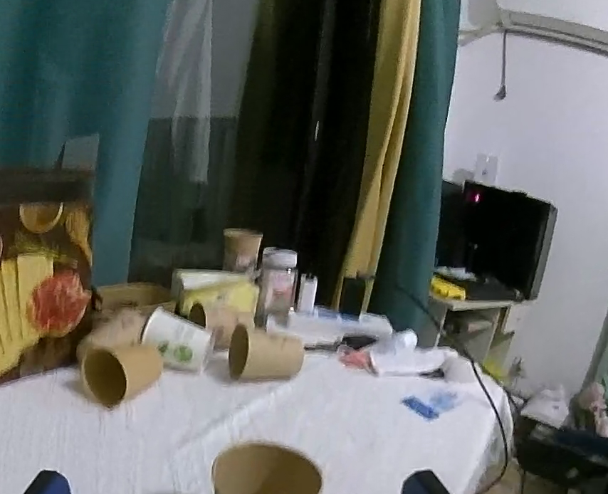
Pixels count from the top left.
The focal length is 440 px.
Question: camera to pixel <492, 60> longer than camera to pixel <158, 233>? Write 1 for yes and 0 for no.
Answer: 1

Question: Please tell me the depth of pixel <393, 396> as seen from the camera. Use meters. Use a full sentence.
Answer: Along the camera's viewing axis, pixel <393, 396> is 0.57 metres out.

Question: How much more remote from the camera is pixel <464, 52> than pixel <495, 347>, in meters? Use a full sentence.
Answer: The distance from the camera to pixel <464, 52> exceeds that to pixel <495, 347> by 0.40 metres.

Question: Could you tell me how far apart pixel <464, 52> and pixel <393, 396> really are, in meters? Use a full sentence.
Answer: Measured point to point, pixel <464, 52> and pixel <393, 396> are 2.28 metres apart.

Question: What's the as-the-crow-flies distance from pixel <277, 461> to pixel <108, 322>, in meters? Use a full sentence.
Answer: In the real scene, pixel <277, 461> and pixel <108, 322> are separated by 0.34 metres, point to point.

